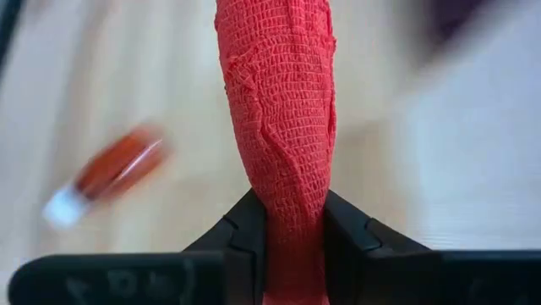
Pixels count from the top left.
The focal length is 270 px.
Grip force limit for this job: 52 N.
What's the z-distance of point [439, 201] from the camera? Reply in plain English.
The distance between the lens and point [439, 201] is 29 cm.

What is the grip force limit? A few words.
52 N

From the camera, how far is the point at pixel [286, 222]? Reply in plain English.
The scene depth at the point at pixel [286, 222] is 8 cm.

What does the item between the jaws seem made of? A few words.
Woven, gauze-like fabric

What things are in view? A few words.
Red mesh-textured item, orange-and-white object, black gripper jaws, pale surface

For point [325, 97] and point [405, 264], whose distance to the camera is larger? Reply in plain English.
Between point [325, 97] and point [405, 264], the object deeper in the scene is point [325, 97].

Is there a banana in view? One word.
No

